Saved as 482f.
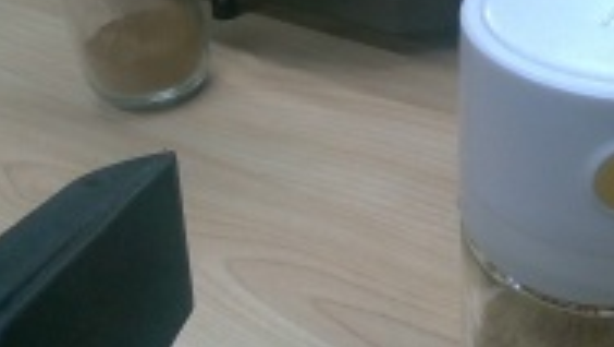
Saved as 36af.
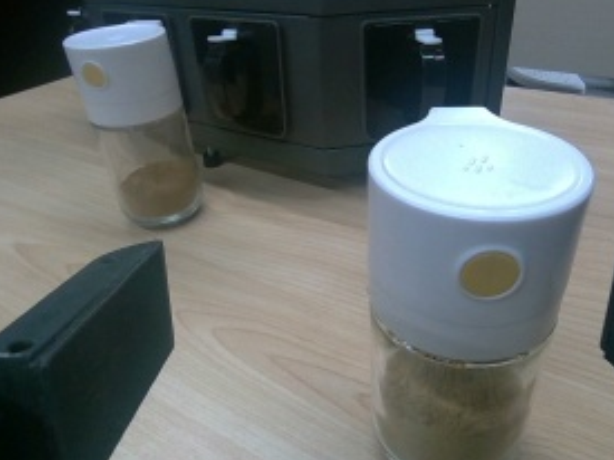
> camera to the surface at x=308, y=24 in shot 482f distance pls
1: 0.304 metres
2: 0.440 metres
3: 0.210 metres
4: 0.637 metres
2
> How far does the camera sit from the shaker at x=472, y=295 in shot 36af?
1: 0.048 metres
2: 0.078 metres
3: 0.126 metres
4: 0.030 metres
3
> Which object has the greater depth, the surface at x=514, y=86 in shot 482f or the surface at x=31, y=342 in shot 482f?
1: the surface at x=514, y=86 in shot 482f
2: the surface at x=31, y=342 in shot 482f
1
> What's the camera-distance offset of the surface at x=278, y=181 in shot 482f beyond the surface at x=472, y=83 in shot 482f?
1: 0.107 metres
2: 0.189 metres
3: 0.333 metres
2
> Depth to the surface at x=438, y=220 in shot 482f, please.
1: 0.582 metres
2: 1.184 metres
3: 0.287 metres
3
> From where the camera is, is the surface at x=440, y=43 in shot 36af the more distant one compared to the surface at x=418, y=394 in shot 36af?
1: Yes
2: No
1
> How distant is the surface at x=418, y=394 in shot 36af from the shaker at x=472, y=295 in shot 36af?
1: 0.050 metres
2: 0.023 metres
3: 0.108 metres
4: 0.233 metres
1
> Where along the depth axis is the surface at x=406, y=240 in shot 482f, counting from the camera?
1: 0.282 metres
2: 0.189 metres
1
